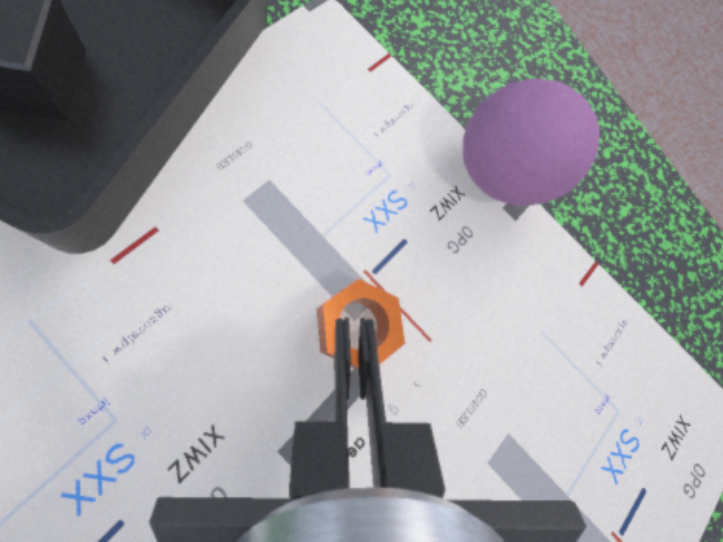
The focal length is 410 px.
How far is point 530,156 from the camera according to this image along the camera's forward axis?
168 millimetres

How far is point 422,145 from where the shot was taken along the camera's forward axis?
0.211 metres

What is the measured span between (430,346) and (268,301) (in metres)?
0.075

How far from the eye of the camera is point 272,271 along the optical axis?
178 millimetres

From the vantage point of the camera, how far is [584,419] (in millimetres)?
205

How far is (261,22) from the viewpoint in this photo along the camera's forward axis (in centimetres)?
19.1

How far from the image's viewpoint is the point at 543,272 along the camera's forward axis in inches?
8.46

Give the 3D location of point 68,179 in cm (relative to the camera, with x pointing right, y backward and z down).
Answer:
(-12.1, -15.9, -3.8)

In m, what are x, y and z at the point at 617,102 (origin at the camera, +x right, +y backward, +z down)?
(0.156, -0.256, -0.105)

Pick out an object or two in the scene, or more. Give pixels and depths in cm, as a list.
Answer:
- ball (530, 142): 16.6 cm
- tray (124, 14): 17.7 cm
- cube (2, 45): 12.8 cm
- nut (379, 309): 17.6 cm

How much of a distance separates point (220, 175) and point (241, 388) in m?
0.092

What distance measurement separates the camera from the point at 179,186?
0.570 ft

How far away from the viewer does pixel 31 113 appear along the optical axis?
15.6 cm
